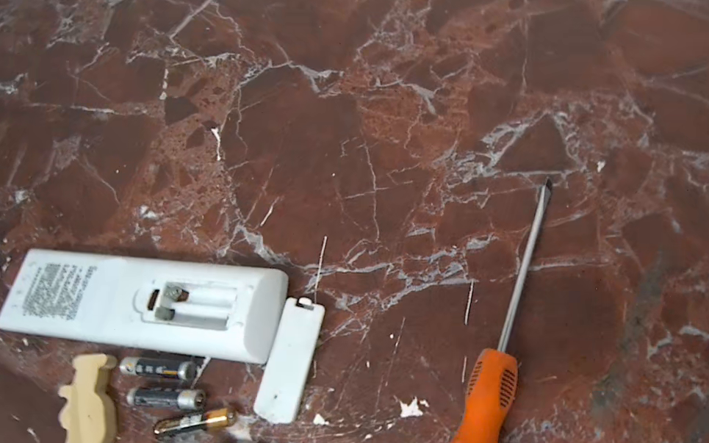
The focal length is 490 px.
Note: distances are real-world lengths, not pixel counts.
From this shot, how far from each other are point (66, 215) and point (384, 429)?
273mm

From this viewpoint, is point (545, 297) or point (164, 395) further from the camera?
point (164, 395)

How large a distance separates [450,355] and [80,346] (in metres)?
0.233

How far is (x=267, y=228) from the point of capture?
334mm

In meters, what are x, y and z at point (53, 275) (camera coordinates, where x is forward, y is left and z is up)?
(0.354, 0.179, -0.031)

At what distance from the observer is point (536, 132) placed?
29.0cm

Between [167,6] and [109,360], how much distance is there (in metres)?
0.275

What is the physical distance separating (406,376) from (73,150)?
306mm

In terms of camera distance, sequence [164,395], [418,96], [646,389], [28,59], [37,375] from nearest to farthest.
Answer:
[646,389], [164,395], [418,96], [37,375], [28,59]

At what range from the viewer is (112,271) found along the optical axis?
337 mm

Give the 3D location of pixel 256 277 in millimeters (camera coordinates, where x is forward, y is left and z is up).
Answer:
(296, 50, -29)

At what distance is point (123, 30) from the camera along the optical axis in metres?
0.461

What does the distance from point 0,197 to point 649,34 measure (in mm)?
472

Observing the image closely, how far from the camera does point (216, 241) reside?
34.4 centimetres

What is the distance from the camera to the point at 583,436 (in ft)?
0.731

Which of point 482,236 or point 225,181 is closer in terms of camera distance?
point 482,236

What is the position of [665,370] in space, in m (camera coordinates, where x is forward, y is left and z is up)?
(0.218, -0.152, -0.069)

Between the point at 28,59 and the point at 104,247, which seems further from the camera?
the point at 28,59

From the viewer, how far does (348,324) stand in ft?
0.950

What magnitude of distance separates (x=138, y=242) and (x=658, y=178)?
33.0 centimetres

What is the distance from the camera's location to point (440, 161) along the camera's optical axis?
30.6 centimetres

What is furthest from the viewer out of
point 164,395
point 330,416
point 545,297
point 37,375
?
point 37,375

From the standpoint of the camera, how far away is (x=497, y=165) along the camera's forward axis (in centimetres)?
29.2
